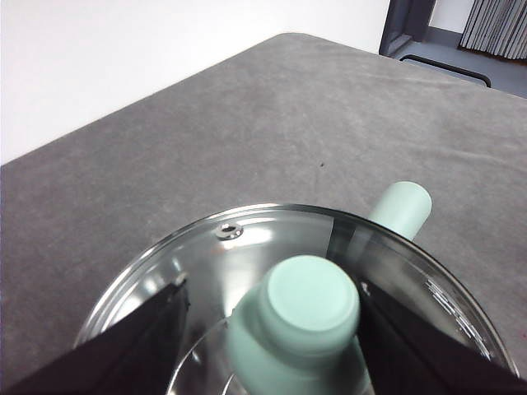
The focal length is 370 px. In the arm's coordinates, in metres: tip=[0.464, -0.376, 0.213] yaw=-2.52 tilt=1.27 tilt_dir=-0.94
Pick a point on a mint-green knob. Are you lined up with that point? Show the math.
Mint-green knob: pixel (306, 304)
Spot straight below the gripper: (272, 287)
Offset right in the picture: about 0.010 m
Offset up in the picture: about -0.014 m
Picture right, in the arm's axes = (cos(yaw), sin(yaw)) = (cos(-2.52), sin(-2.52)) = (-0.813, -0.582)
Picture up, in the arm's axes = (-sin(yaw), cos(yaw)) = (0.582, -0.813)
Move = offset right * picture right + offset up * picture up = 0.010 * (-0.813, -0.582) + (-0.014) * (0.582, -0.813) = (-0.016, 0.006) m
New position = tip + move = (0.464, -0.376) + (-0.016, 0.006) = (0.448, -0.370) m
Length of the move = sqrt((-0.016)^2 + 0.006^2) = 0.017 m
Lined up (within 0.02 m)? 0.017 < 0.02, so yes
